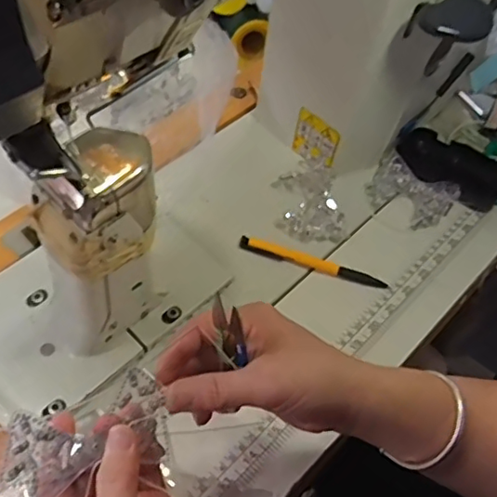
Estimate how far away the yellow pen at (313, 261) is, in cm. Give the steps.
Opposite edges: (239, 240), (388, 286)
True span across the line of sight ≈ 14.2 cm
Apparent span = √((388 - 239)² + (286 - 240)²) = 156 px
Focal length ≈ 590 px
Depth = focal length · true span / apparent span = 590 · 14.2 / 156 = 53.7 cm
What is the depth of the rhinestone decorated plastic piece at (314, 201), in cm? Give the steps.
Opposite edges: (307, 159), (307, 241)
True span across the line of sight ≈ 7.9 cm
Apparent span = 241 - 159 = 82 px
Depth = focal length · true span / apparent span = 590 · 7.9 / 82 = 56.8 cm
